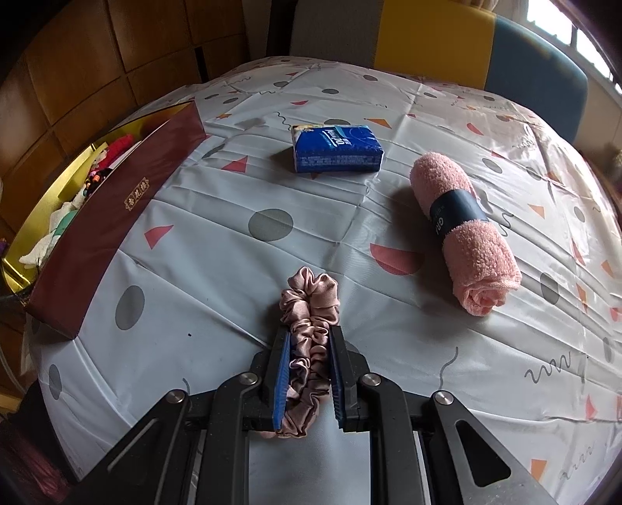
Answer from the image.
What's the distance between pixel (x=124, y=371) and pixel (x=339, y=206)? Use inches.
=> Roughly 7.3in.
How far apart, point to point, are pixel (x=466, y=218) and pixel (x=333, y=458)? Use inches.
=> I'd say 6.1in.
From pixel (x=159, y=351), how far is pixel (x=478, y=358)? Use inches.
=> roughly 7.5in
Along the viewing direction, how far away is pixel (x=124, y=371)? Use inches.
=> Close to 4.2in.
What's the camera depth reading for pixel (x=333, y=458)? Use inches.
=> It's about 3.5in away.
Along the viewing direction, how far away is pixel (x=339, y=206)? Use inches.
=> Maybe 6.7in.
